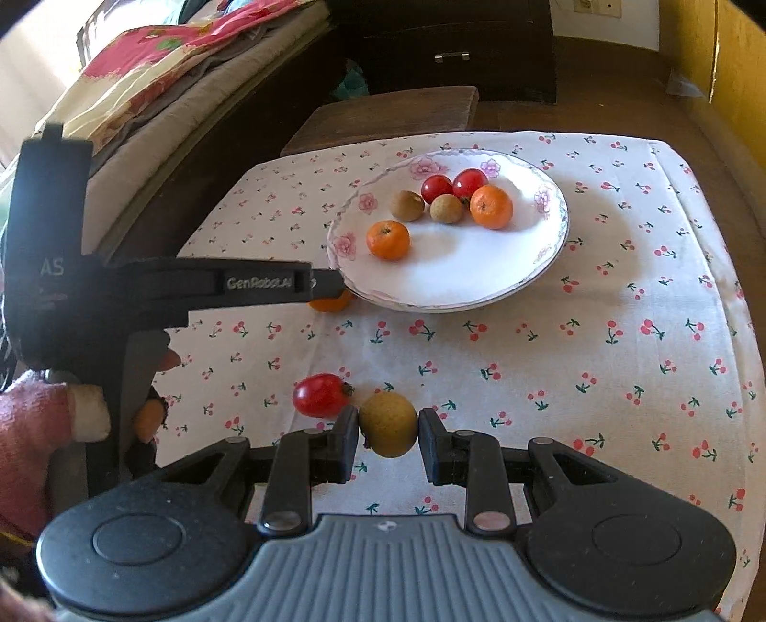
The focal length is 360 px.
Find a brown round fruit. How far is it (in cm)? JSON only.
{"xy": [445, 208], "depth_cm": 26.8}
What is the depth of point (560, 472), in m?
0.071
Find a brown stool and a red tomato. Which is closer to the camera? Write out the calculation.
Brown stool: at (440, 108), depth ≈ 41.4 cm
Red tomato: at (320, 396), depth ≈ 21.5 cm
Compare the depths: 21.5 < 41.4
Answer: red tomato
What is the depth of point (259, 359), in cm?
27.3
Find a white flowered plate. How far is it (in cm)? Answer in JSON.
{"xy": [461, 266], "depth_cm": 25.7}
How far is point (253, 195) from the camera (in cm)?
42.5
